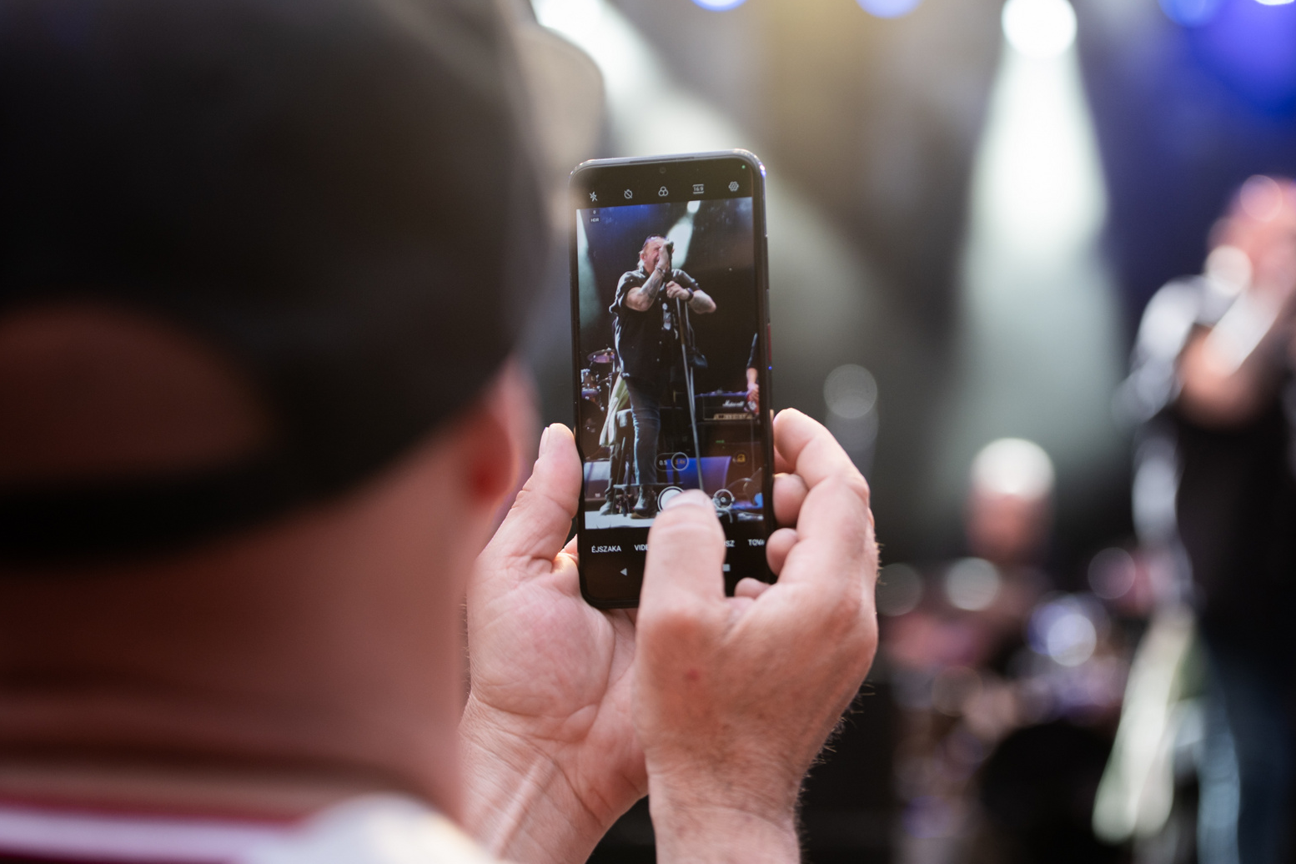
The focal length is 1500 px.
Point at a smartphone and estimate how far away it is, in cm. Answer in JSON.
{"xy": [670, 357], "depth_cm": 51.4}
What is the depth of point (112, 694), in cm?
28.5
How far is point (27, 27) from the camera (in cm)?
28.5
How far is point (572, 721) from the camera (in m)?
0.480
